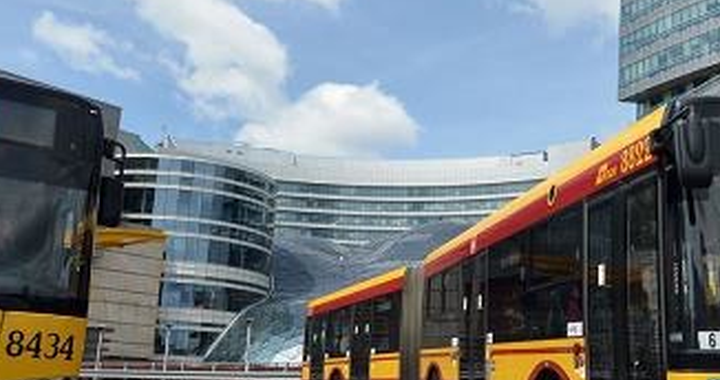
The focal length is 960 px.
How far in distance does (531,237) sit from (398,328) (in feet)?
23.5

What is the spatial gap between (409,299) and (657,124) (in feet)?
34.0

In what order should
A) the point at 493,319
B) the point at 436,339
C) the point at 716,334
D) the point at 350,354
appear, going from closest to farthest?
the point at 716,334 < the point at 493,319 < the point at 436,339 < the point at 350,354

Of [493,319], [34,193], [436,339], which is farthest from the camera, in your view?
[436,339]

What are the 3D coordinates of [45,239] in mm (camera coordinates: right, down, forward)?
(-2534, 391, 8179)

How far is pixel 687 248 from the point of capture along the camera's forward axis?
6778 millimetres

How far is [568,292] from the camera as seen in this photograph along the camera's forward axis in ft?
32.3

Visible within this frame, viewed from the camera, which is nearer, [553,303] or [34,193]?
[34,193]

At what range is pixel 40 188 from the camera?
8.25 meters

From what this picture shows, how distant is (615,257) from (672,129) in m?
1.72

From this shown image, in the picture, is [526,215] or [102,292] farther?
[102,292]

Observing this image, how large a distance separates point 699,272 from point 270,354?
2330 inches

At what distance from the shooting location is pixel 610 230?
28.2 feet

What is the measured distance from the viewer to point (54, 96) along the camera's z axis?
28.0 feet

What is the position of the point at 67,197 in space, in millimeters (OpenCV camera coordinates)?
(-2420, 53, 8357)

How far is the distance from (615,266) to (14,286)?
4.99 metres

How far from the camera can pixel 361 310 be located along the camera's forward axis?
68.4 feet

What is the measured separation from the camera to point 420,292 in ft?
55.3

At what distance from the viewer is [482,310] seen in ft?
42.9

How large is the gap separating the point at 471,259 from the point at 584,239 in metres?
4.68

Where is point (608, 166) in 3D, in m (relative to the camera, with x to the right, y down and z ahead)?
(2.31, -0.21, 8.79)

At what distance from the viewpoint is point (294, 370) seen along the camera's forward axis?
40.4 meters

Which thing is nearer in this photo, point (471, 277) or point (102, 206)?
point (102, 206)
